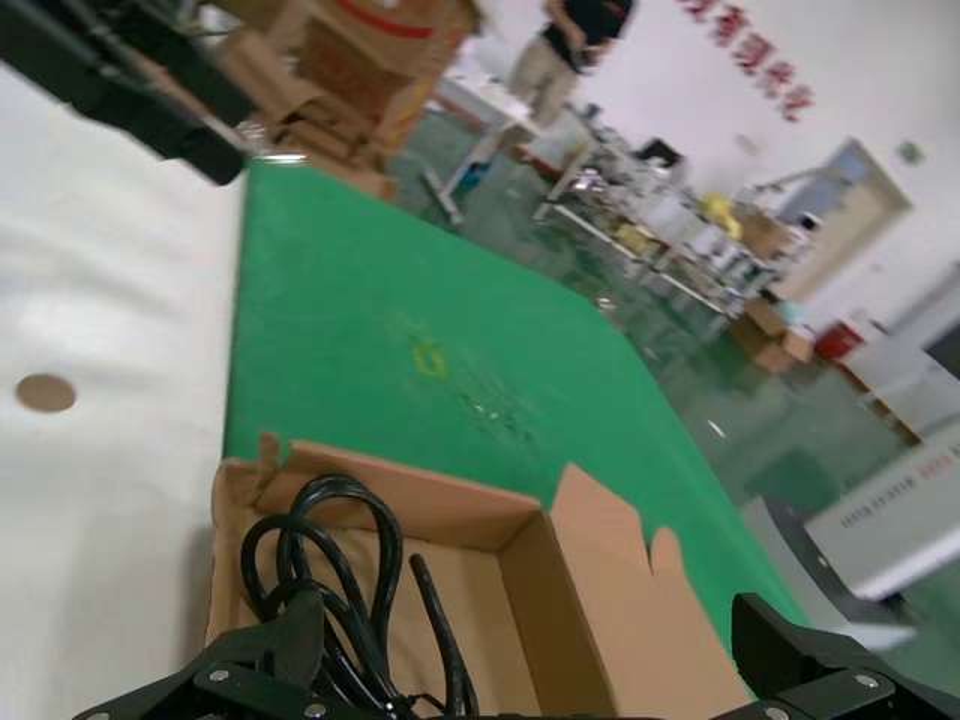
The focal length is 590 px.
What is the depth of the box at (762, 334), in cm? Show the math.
Physical size ~ 61.0 cm
Endpoints: (742, 317), (796, 362)
Size in pixels = sqrt((796 - 742)**2 + (362 - 317)**2) = 70 px
Depth = focal length * physical size / size in pixels = 590 * 61.0 / 70 = 514.1 cm
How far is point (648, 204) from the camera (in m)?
4.734
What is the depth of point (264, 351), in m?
0.419
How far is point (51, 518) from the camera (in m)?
0.264
